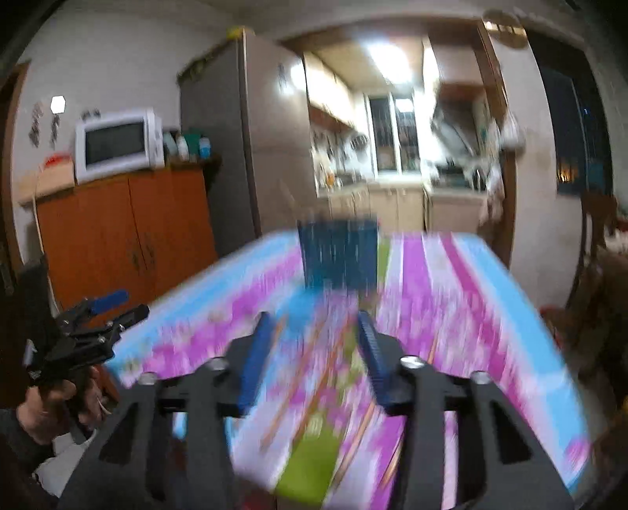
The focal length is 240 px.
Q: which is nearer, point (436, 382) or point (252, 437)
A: Point (436, 382).
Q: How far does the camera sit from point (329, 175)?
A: 306.8 centimetres.
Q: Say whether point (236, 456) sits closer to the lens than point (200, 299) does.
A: Yes.
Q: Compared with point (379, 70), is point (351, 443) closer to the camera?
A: Yes.
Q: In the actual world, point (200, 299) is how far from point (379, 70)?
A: 321.3 centimetres.
